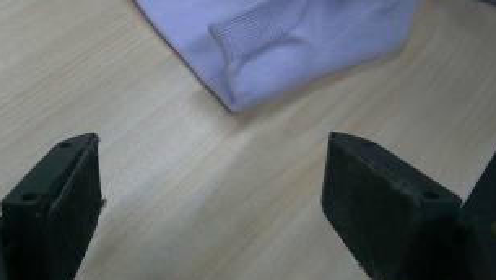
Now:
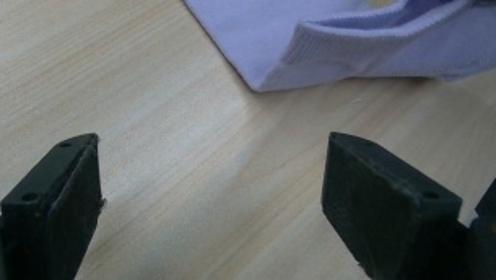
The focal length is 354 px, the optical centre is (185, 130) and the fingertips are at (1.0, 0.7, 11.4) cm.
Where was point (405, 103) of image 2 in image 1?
[379, 118]
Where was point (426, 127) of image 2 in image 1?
[403, 140]
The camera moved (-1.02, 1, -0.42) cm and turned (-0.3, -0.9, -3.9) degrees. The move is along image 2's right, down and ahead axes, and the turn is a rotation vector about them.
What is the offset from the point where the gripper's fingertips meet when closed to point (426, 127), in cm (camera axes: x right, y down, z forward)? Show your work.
Same point in image 1: (403, 140)
Lens distortion: small
Without the rotation = (403, 140) rotated by (0.3, 0.9, 3.9) degrees = (410, 153)
Parallax in y = 153 − 127 = 26 px
Pixels from centre = 153 − 130 = 23 px
Depth = (focal length × move down − pixels from centre × move ahead) ÷ parallax = (354 × 1 − 23 × (-0.42)) ÷ 26 = (354 − (-9.66)) ÷ 26 = 363.66 ÷ 26 = 14.0 cm
Right of the camera = (x − centre x) × depth ÷ focal length = (426 − 185) × 14.0 ÷ 354 = 9.5 cm
Down from the camera = (y − centre y) × depth ÷ focal length = (127 − 130) × 14.0 ÷ 354 = -0.1 cm
From the fingertips = (right, down, depth) − fingertips = (9.5, -0.1, 14.0) − (1.0, 0.7, 11.4) = (8.5, -0.8, 2.6) cm
Between the fingers? no
